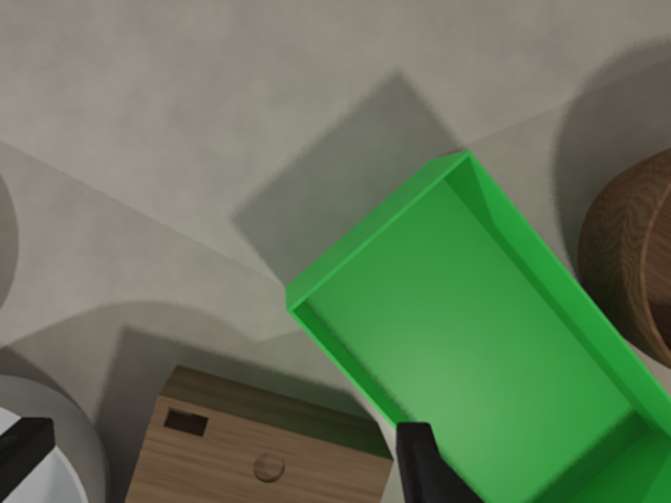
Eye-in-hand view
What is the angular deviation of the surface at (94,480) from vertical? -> ~2 deg
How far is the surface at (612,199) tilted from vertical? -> ~8 deg
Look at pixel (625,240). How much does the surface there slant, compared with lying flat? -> ~88 deg
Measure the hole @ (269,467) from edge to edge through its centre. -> ~0.8 inches
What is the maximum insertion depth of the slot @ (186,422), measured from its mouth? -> ~0.8 inches
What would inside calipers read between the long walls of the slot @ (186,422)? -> ~0.5 inches
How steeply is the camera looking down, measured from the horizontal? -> ~83 deg
